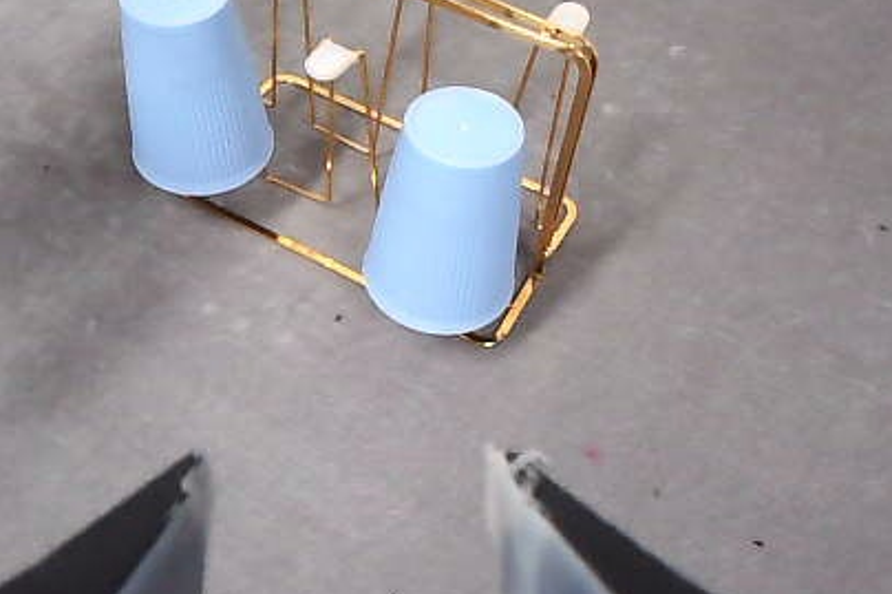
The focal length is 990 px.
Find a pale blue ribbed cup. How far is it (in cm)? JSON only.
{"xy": [202, 133], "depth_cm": 52.6}
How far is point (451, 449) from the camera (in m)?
0.52
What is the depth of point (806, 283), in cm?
59.3
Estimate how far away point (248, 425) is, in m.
0.52
